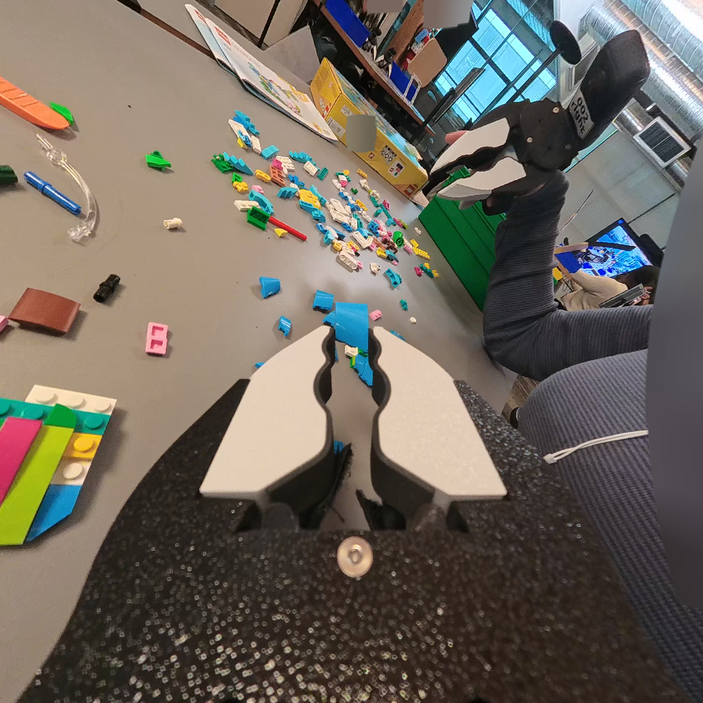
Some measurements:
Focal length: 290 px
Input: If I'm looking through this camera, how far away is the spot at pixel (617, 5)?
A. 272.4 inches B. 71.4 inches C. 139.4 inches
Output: C
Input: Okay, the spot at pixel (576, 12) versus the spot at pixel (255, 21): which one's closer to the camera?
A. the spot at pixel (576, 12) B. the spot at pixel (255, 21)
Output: B
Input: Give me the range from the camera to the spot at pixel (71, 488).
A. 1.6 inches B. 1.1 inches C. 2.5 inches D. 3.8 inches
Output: D
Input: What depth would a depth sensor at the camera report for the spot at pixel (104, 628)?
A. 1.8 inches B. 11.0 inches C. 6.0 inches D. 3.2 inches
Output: A
